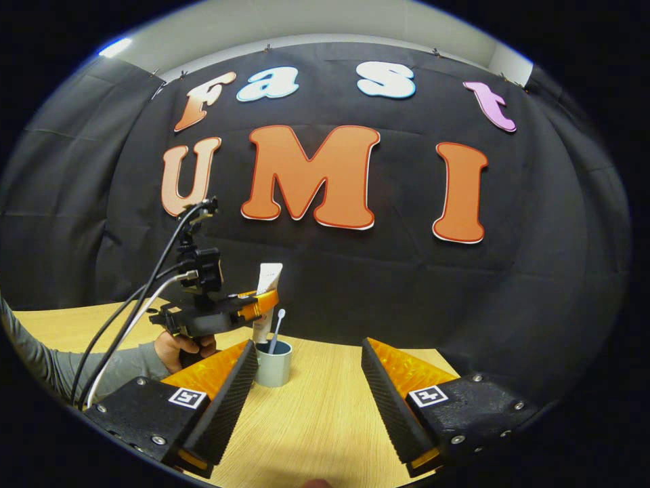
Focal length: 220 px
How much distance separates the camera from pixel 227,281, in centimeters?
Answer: 62.0 centimeters from the camera.
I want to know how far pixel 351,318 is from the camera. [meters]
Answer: It's roughly 0.567 meters from the lens.
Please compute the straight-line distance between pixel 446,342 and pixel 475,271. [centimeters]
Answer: roughly 26.1 centimeters
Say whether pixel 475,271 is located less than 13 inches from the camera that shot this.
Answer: Nope.
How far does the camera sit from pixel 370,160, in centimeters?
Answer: Depth: 50.0 centimeters.
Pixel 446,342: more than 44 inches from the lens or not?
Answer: Nope.
